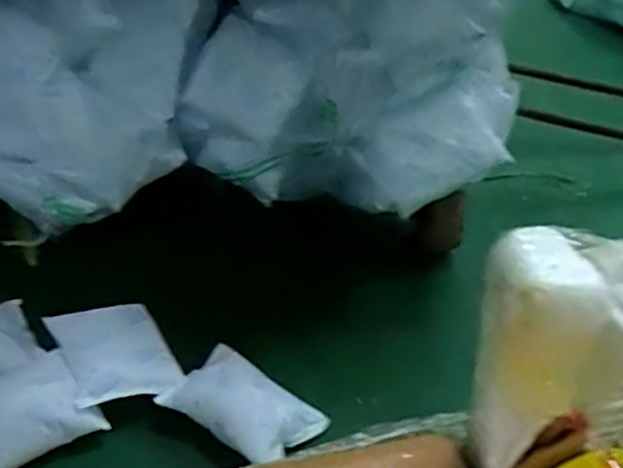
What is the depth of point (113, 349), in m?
0.748
